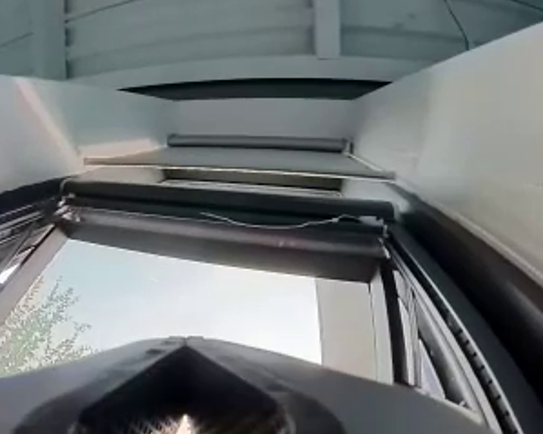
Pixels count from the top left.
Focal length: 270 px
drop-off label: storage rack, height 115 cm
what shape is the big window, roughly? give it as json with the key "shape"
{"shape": "rectangle"}
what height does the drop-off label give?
115 cm
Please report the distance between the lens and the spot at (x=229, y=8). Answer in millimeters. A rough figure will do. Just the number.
1253
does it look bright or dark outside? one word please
bright
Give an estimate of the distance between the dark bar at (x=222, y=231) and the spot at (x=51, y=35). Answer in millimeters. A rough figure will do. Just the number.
1972
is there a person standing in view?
no, there's nobody in view.
